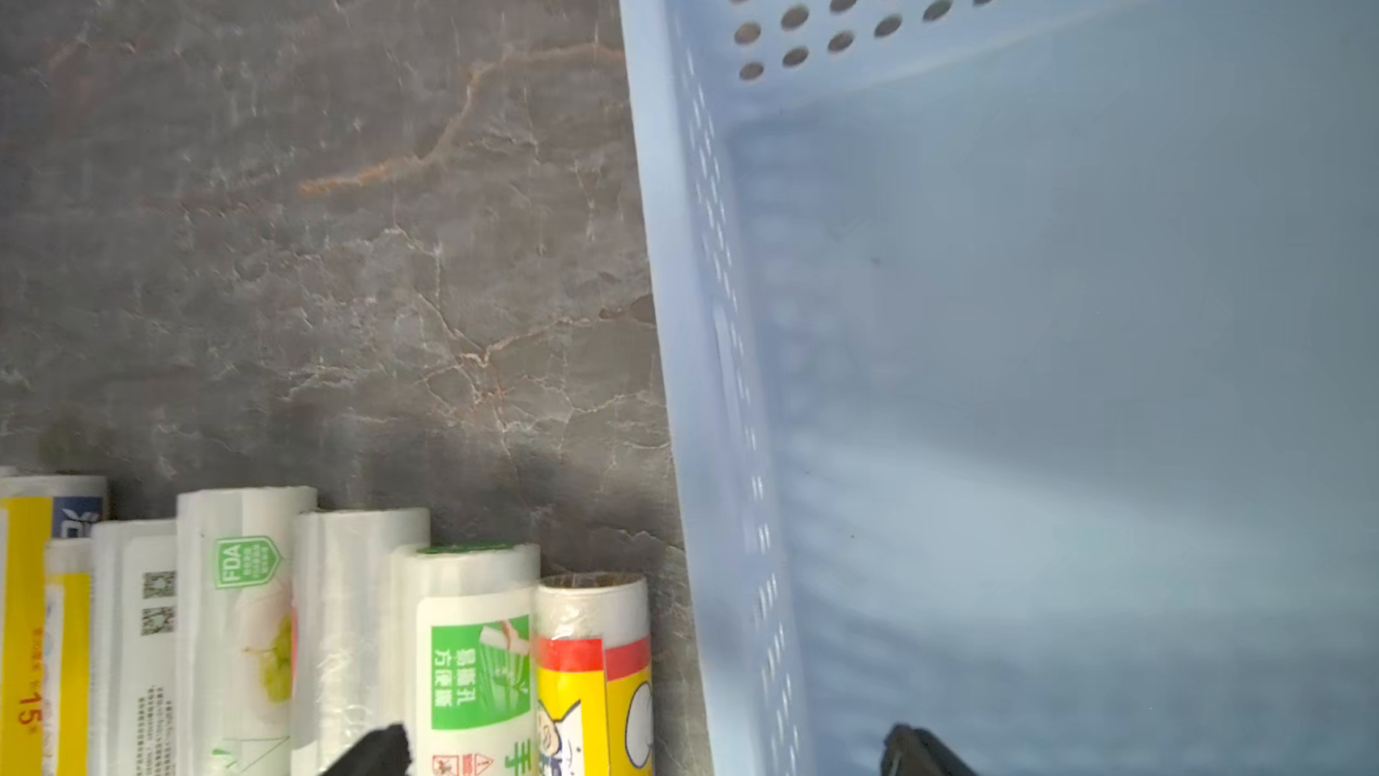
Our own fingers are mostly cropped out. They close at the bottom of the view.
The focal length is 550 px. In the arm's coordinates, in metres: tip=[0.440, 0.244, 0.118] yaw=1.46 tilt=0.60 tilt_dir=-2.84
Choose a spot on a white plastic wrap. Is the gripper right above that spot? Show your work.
White plastic wrap: at (342, 586)
Spot straight below the gripper: (718, 633)
Gap right in the picture: about -0.125 m
Gap up in the picture: about 0.016 m
Picture right, in the arm's axes = (cos(yaw), sin(yaw)) = (cos(1.46), sin(1.46)) = (0.111, 0.994)
Picture up, in the arm's axes = (-sin(yaw), cos(yaw)) = (-0.994, 0.111)
Move = gap right * picture right + gap up * picture up = -0.125 * (0.111, 0.994) + 0.016 * (-0.994, 0.111) = (-0.030, -0.122) m
New position = tip + move = (0.440, 0.244) + (-0.030, -0.122) = (0.410, 0.122) m
Length of the move = sqrt((-0.030)^2 + (-0.122)^2) = 0.126 m
Lined up (within 0.02 m)? 0.126 >= 0.02, so no
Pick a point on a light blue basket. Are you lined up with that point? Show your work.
Light blue basket: at (1034, 228)
Spot straight below the gripper: (718, 633)
Gap right in the picture: about 0.104 m
Gap up in the picture: about 0.127 m
Picture right, in the arm's axes = (cos(yaw), sin(yaw)) = (cos(1.46), sin(1.46)) = (0.111, 0.994)
Picture up, in the arm's axes = (-sin(yaw), cos(yaw)) = (-0.994, 0.111)
Move = gap right * picture right + gap up * picture up = 0.104 * (0.111, 0.994) + 0.127 * (-0.994, 0.111) = (-0.115, 0.117) m
New position = tip + move = (0.440, 0.244) + (-0.115, 0.117) = (0.325, 0.361) m
Length of the move = sqrt((-0.115)^2 + 0.117^2) = 0.164 m
Lined up (within 0.02 m)? 0.164 >= 0.02, so no
